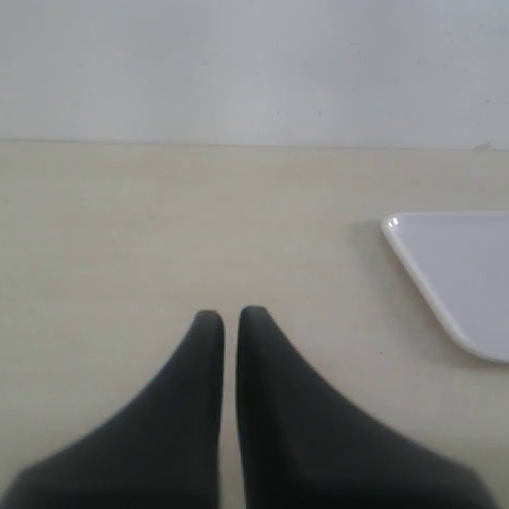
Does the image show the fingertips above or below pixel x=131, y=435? Above
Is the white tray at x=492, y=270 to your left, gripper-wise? Nope
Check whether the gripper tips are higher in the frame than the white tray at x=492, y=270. Nope
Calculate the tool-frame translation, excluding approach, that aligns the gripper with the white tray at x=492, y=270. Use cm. Right 22.4cm, down 11.9cm
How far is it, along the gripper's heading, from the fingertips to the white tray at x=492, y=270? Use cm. About 31.2cm
